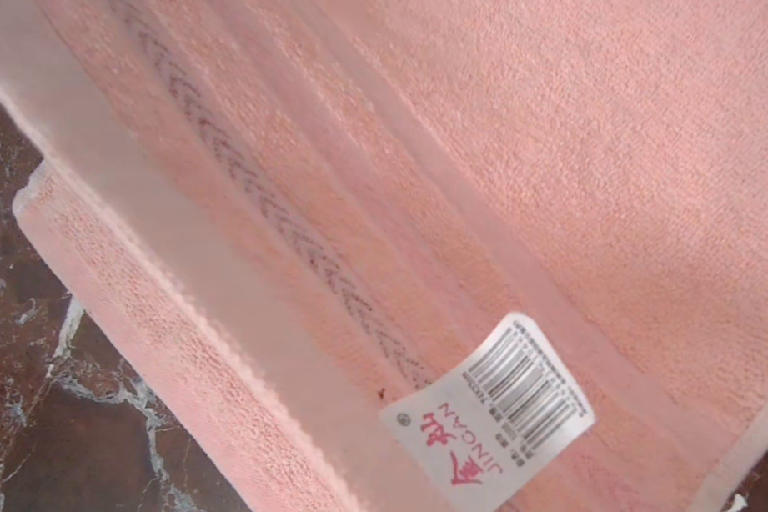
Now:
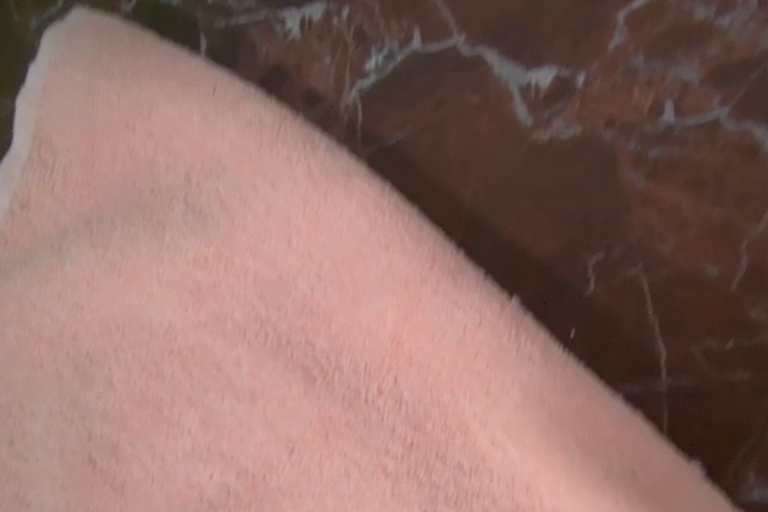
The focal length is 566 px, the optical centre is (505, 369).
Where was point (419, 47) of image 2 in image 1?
out of view
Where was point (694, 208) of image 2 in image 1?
out of view
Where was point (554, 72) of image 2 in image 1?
out of view
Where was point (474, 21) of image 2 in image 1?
out of view
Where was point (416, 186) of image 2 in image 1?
out of view
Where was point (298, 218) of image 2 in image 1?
out of view
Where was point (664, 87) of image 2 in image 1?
out of view
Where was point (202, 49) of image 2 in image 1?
out of view
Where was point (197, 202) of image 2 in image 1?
out of view
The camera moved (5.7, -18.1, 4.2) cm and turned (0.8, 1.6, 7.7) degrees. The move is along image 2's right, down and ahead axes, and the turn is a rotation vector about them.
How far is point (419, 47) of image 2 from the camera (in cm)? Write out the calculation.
Same point in image 1: out of view, so can't triangulate
Depth by eye ≈ 19.6 cm
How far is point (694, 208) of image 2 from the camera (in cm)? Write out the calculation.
Same point in image 1: out of view, so can't triangulate
Depth by eye ≈ 17.2 cm
